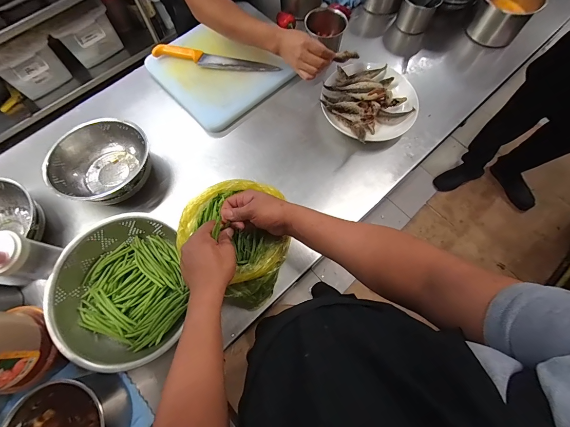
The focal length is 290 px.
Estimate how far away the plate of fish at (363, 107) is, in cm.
77.4
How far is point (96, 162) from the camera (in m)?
0.665
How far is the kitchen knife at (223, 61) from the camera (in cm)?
82.5
